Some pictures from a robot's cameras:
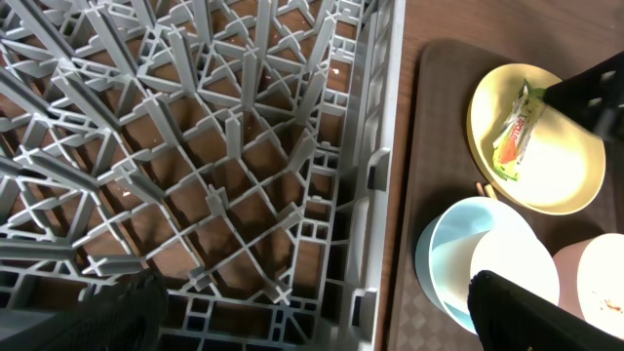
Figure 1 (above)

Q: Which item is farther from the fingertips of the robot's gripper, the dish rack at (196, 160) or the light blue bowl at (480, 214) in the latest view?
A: the light blue bowl
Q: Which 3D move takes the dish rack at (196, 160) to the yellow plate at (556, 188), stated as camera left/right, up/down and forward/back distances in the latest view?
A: right 39.0 centimetres, then down 2.9 centimetres, then forward 7.9 centimetres
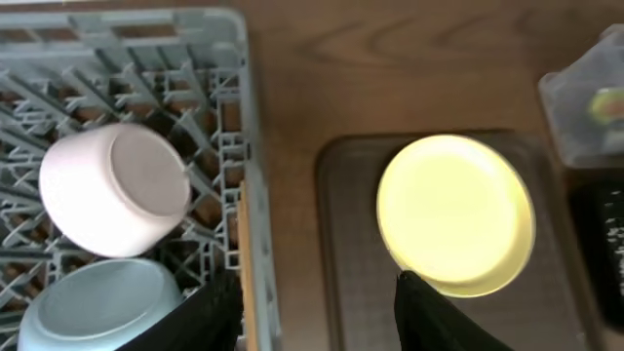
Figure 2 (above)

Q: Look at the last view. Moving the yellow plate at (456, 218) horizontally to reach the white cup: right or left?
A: left
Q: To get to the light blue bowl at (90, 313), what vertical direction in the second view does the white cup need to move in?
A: down
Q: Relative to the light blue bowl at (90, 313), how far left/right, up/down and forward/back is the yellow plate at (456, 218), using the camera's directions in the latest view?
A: right 32.5 centimetres, then up 4.7 centimetres, then forward 15.5 centimetres
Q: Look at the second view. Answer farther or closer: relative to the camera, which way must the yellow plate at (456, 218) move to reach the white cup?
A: closer
